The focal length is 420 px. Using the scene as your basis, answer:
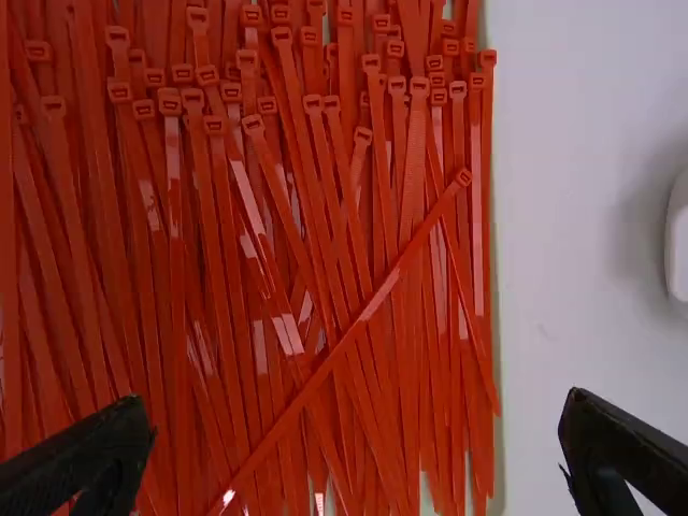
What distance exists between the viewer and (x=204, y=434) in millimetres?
209

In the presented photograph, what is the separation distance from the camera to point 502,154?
0.814ft

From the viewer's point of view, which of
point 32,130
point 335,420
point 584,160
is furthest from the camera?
point 584,160

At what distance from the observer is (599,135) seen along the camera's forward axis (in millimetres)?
268

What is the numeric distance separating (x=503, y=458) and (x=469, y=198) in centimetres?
17.2

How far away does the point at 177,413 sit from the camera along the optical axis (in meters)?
0.20

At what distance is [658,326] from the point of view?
0.989ft

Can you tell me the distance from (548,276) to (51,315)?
272 millimetres

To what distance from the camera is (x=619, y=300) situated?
28.8cm

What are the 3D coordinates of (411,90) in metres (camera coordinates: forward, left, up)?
(0.210, -0.029, 0.086)

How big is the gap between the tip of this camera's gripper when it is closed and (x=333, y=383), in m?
0.13

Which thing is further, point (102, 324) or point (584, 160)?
point (584, 160)

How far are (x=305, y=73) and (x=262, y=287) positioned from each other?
106 mm

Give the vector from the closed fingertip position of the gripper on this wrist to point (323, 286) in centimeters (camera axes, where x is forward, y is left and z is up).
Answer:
(12.0, 1.6, 2.2)

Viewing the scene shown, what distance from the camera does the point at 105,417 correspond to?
80mm

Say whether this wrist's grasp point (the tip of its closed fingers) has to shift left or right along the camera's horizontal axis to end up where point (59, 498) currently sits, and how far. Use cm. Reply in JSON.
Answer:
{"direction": "left", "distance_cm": 4.8}

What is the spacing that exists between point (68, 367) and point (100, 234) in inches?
2.43

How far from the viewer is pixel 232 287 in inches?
7.90

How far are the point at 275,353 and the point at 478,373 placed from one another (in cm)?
12.4

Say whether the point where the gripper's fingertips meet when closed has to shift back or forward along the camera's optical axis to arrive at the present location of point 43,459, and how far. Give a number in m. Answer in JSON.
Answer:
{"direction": "back", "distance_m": 0.030}

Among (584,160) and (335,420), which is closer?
(335,420)

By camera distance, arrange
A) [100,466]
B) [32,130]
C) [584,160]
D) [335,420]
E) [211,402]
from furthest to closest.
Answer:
[584,160] → [335,420] → [211,402] → [32,130] → [100,466]

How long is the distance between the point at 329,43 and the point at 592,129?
0.582ft

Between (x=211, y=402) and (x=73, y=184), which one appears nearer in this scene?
(x=73, y=184)

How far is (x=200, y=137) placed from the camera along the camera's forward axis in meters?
0.19

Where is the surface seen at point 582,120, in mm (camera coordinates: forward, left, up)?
(263, -144, 89)

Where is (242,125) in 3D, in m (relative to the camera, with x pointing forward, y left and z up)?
(0.192, 0.051, 0.063)
